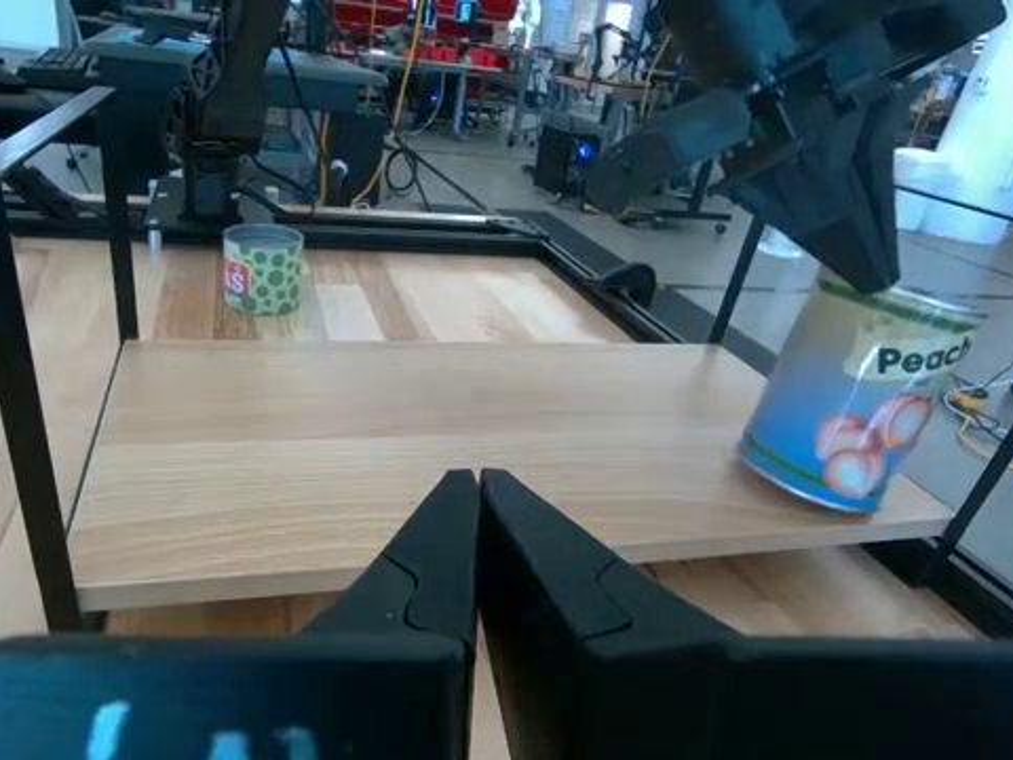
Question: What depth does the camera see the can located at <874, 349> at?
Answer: About 29.7 cm

